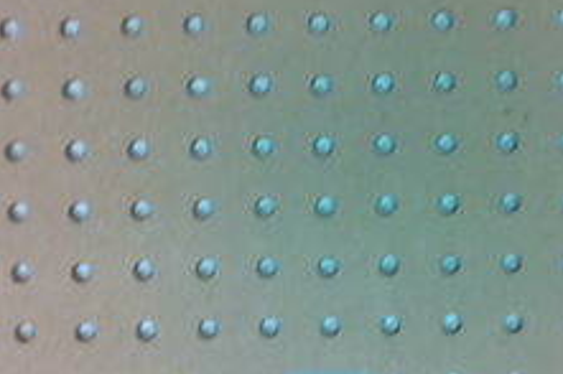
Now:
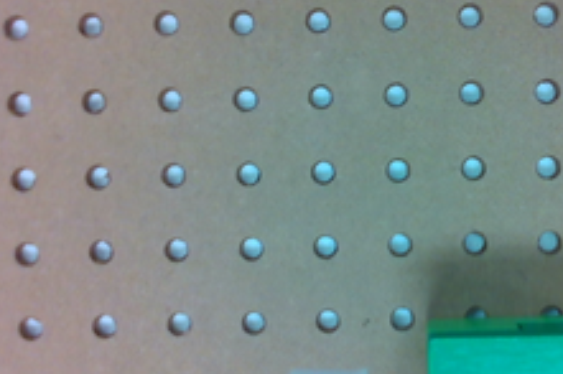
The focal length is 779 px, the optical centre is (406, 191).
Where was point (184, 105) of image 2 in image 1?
[32, 277]
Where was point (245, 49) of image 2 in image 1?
[81, 232]
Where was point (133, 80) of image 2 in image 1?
out of view
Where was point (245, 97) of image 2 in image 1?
[82, 270]
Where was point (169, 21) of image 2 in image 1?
[20, 209]
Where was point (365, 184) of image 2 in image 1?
[180, 341]
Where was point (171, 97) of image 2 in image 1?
[22, 271]
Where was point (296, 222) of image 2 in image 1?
[123, 372]
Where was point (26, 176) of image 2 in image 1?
out of view
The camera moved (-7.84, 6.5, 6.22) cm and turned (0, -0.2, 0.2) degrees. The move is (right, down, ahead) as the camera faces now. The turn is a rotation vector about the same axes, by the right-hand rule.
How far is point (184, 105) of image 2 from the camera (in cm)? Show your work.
In image 1: (32, 277)
Lens distortion: small
Corrected for the turn = (32, 277) rotated by (0, 0.2, -0.2) degrees = (36, 278)
Shift in y = 278 − 105 = 173 px
Pixels from centre = 278 − 191 = 87 px
Depth = (focal length × move down − pixels from centre × move ahead) ÷ shift = (779 × 6.5 − 87 × 6.22) ÷ 173 = (5063.5 − 541.14) ÷ 173 = 4522.36 ÷ 173 = 26.1 cm
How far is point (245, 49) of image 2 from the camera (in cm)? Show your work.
In image 1: (81, 232)
Lens distortion: small
Corrected for the turn = (81, 232) rotated by (0, 0.2, -0.2) degrees = (84, 233)
Shift in y = 233 − 49 = 184 px
Pixels from centre = 233 − 191 = 42 px
Depth = (focal length × move down − pixels from centre × move ahead) ÷ shift = (779 × 6.5 − 42 × 6.22) ÷ 184 = (5063.5 − 261.24) ÷ 184 = 4802.26 ÷ 184 = 26.1 cm
